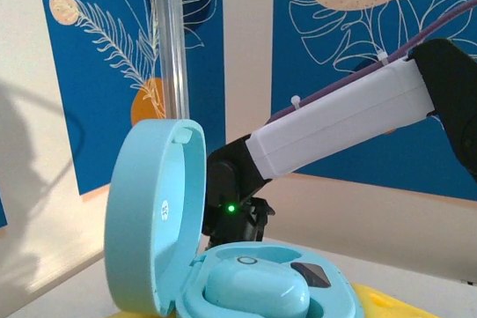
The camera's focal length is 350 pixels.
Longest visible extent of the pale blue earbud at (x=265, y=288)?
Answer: 0.8 in.
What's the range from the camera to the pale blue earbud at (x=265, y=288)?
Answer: 2.6 in.
